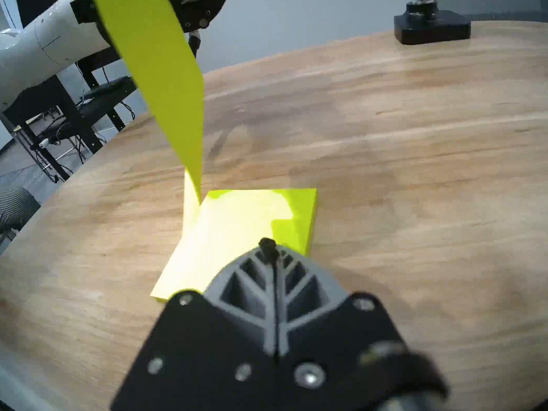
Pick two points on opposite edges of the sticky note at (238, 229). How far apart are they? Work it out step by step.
True size: about 8.7 cm
Edge pixels: (172, 253), (316, 202)
Size in the image = sqrt((316 - 172)^2 + (253 - 202)^2) = 153 px
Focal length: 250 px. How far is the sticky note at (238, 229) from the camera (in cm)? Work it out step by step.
Depth = focal length * true size / size in the image = 250 * 8.7 / 153 = 14.2 cm
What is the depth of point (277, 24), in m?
1.474
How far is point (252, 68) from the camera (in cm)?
40.9
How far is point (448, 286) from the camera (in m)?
0.094
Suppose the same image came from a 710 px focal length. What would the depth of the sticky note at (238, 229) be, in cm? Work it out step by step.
Depth = focal length * true size / size in the image = 710 * 8.7 / 153 = 40.4 cm
